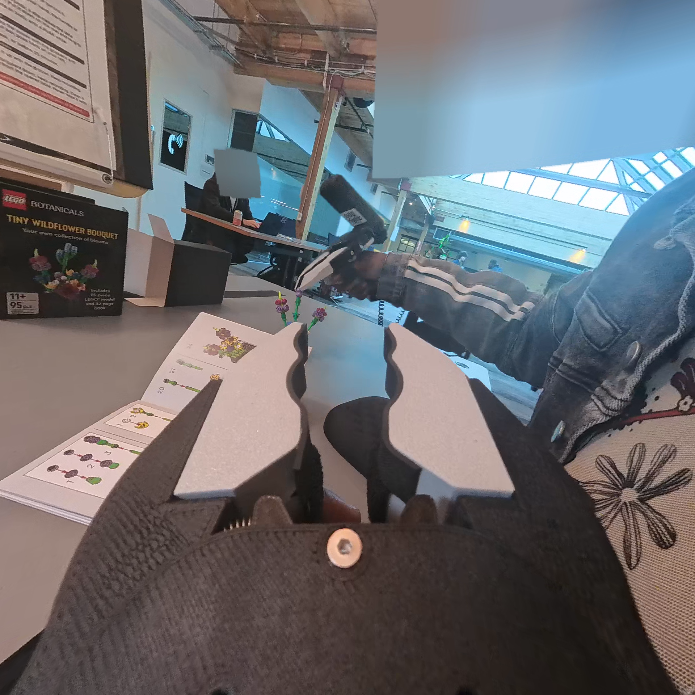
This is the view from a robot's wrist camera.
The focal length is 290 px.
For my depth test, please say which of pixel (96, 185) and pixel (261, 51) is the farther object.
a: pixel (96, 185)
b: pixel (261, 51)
b: pixel (261, 51)
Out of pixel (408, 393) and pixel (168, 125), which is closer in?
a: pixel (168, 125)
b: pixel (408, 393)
b: pixel (408, 393)
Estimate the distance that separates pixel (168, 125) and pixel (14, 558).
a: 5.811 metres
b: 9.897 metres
a: 5.811 metres
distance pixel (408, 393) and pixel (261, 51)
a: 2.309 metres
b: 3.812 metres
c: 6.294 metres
c: 6.294 metres
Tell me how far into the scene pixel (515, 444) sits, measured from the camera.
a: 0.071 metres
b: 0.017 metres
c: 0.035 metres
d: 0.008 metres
a: 0.071 metres
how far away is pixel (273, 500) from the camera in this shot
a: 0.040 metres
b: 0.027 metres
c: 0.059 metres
c: 0.059 metres
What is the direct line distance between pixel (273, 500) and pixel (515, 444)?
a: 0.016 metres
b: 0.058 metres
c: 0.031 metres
b: 0.058 metres
